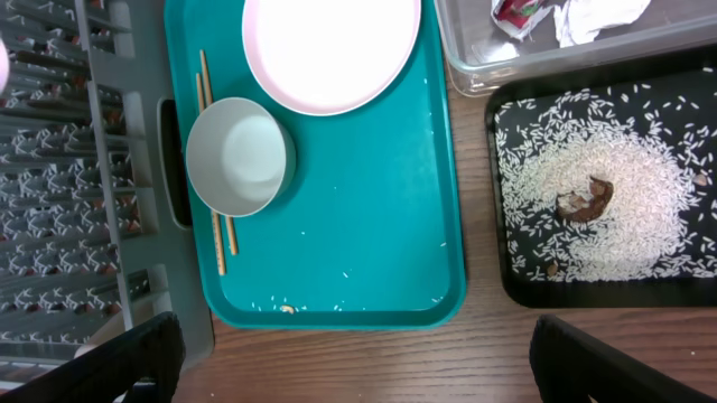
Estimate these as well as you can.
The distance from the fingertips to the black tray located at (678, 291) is 33.2 cm.
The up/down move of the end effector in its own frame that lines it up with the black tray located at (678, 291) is 11.8 cm down.
